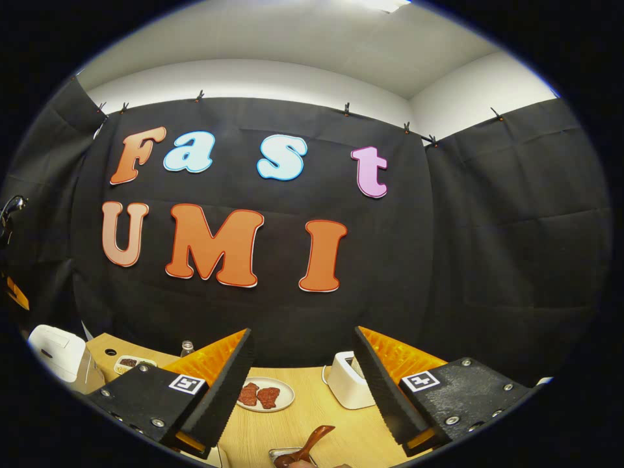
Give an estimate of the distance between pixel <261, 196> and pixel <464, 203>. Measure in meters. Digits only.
0.930
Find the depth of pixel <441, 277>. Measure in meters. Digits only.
0.853
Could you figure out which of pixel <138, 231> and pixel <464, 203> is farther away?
pixel <464, 203>
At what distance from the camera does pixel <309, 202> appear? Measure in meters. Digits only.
0.811
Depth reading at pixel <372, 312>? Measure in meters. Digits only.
0.826
